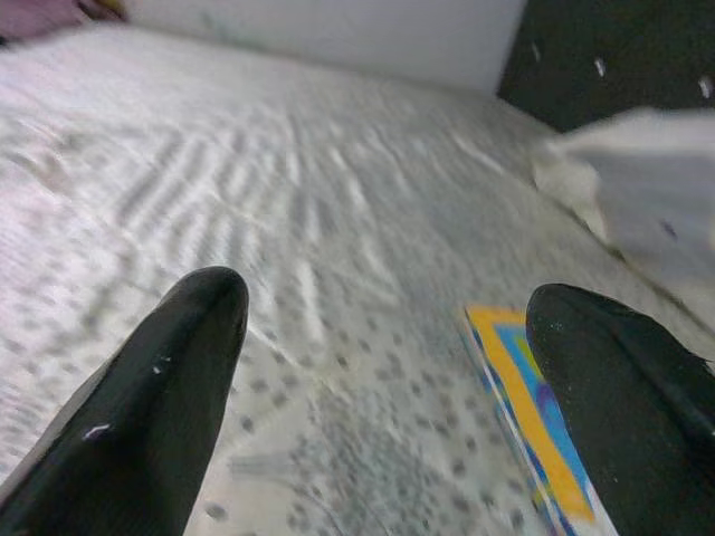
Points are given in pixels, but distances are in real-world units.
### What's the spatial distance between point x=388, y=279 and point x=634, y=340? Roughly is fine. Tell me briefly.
distance from point x=388, y=279 to point x=634, y=340 is roughly 291 mm

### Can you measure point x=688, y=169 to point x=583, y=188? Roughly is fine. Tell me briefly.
Point x=688, y=169 and point x=583, y=188 sit about 134 mm from each other.

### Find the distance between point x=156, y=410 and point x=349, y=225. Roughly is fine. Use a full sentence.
Measured in 3D, the distance from point x=156, y=410 to point x=349, y=225 is 381 mm.

